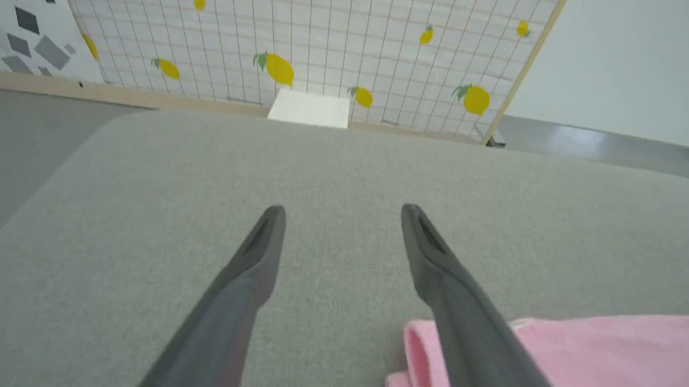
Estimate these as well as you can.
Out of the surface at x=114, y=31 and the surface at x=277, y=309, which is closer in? surface at x=277, y=309
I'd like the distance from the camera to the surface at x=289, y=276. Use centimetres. 25.2
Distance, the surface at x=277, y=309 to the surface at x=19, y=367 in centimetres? 18.5
